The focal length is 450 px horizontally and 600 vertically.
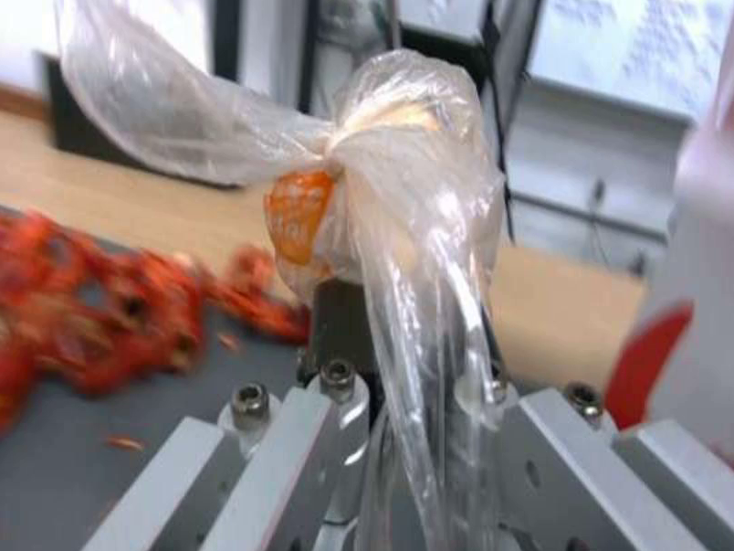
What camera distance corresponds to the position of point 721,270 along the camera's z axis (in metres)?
0.195

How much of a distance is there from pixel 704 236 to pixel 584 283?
0.889ft

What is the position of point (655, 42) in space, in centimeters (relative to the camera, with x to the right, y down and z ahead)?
(124.0, -75.3, 192.0)

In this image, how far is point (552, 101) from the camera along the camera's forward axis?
2.217m

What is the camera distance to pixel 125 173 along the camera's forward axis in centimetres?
46.0

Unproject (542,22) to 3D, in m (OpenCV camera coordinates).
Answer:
(0.772, -0.842, 1.956)

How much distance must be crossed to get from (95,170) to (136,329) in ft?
0.908

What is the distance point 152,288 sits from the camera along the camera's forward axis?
26.5cm

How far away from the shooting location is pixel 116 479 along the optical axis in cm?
19.8

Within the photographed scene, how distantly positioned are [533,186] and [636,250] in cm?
59.5

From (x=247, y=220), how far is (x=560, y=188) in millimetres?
2260

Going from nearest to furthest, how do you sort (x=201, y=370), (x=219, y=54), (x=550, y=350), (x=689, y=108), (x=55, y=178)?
(x=201, y=370), (x=550, y=350), (x=55, y=178), (x=219, y=54), (x=689, y=108)

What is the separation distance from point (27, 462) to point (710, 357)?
30.1 centimetres

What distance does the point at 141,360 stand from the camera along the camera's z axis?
0.242m

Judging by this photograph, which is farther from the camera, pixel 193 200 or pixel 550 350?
pixel 193 200

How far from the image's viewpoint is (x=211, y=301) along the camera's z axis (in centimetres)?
29.8

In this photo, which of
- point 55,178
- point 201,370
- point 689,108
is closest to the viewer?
point 201,370

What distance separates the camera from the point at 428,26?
227.7 cm

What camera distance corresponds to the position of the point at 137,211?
39.8 centimetres

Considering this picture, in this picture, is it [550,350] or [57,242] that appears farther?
[550,350]

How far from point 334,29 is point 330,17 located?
4.5 cm

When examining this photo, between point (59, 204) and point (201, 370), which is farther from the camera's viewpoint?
point (59, 204)

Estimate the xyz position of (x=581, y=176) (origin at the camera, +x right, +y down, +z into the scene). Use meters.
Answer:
(1.109, -0.387, 2.329)
